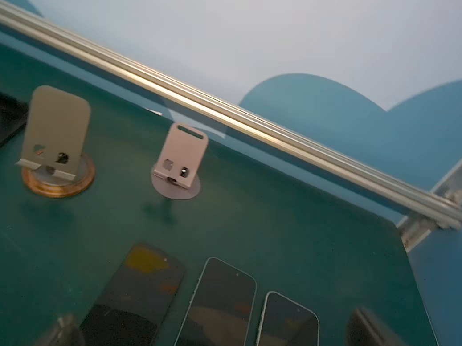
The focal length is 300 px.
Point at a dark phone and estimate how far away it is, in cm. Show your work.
Pixel: (127, 313)
Edge pixels: (93, 305), (155, 335)
Span in pixels = sqrt((155 - 93)**2 + (335 - 305)**2) = 69 px
Real span ~ 7.1 cm
Distance = focal length * real span / span in pixels = 300 * 7.1 / 69 = 30.9 cm
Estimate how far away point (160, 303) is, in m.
0.340
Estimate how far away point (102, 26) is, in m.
0.577
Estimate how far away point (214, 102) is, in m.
0.558
